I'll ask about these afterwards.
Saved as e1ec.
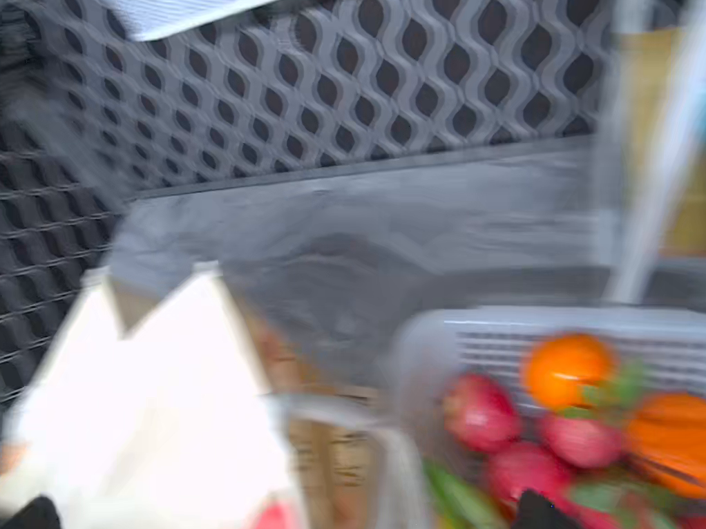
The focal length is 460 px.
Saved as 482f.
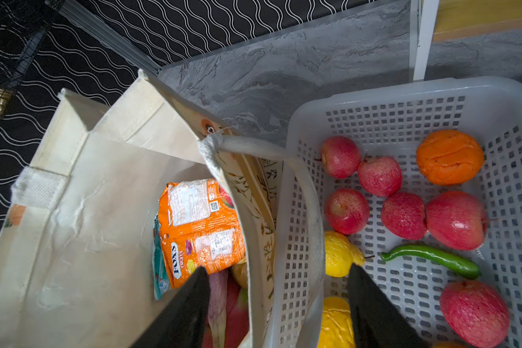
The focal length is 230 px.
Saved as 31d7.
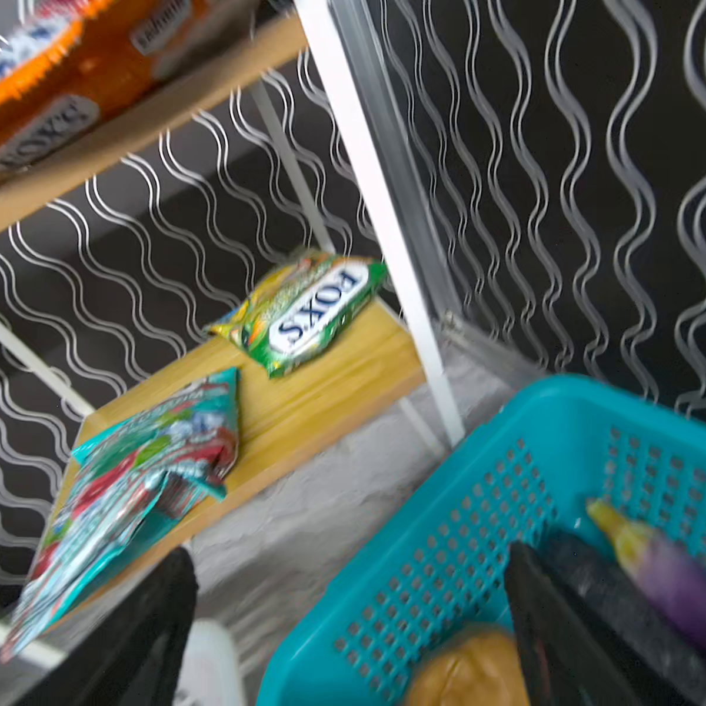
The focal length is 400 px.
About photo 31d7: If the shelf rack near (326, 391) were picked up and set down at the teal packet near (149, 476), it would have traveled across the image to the left.
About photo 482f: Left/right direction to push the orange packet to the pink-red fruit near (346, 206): right.
